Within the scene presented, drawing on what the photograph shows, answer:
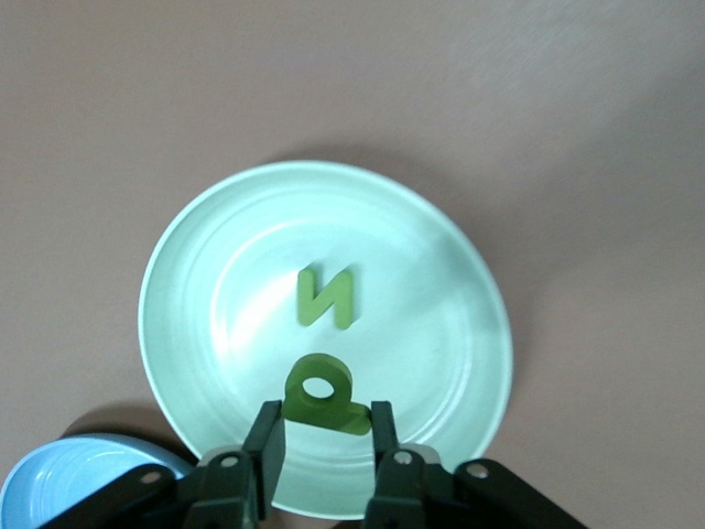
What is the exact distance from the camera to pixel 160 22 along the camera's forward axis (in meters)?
0.22

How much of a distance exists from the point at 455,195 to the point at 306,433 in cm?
16.1

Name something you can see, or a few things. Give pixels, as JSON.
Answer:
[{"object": "leaf-green holed letter", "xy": [320, 396]}]

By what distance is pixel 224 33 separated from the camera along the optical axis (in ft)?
0.71

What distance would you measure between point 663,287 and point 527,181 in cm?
8.3

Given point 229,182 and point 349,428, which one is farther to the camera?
point 229,182

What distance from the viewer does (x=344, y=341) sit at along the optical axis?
0.23 meters

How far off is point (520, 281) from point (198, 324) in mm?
179

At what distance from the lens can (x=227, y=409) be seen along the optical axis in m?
0.26

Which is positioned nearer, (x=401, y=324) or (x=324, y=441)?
(x=401, y=324)

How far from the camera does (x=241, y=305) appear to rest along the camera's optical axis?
0.24m

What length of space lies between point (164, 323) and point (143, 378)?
0.07 metres

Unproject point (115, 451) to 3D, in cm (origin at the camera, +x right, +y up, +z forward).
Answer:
(-16.3, -12.5, 28.6)

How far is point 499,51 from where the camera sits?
0.632 ft

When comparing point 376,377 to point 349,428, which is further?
point 376,377

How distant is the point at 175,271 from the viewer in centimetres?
23.2

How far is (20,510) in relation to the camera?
0.30 meters

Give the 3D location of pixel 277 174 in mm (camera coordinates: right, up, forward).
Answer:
(-37, 43, 202)
